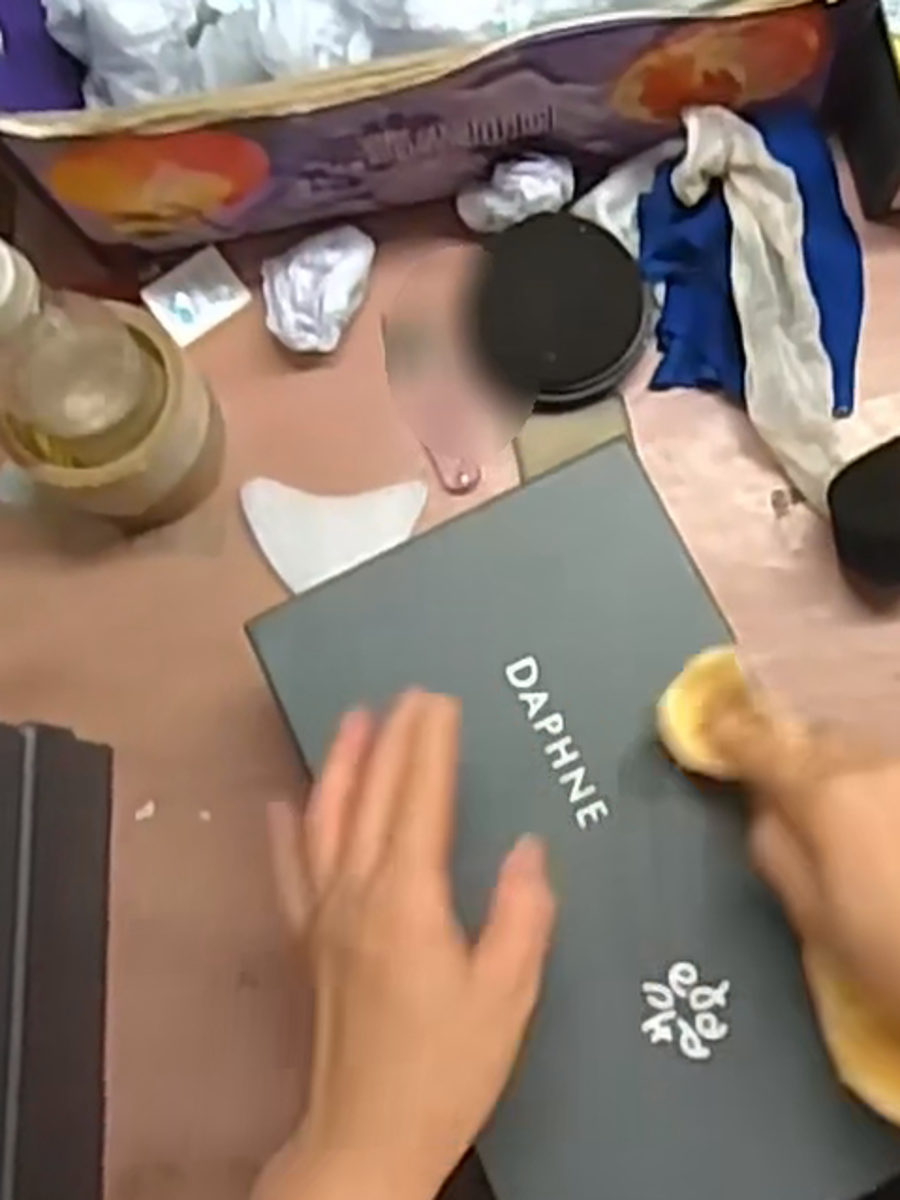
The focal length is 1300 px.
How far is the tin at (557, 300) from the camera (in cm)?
64.8
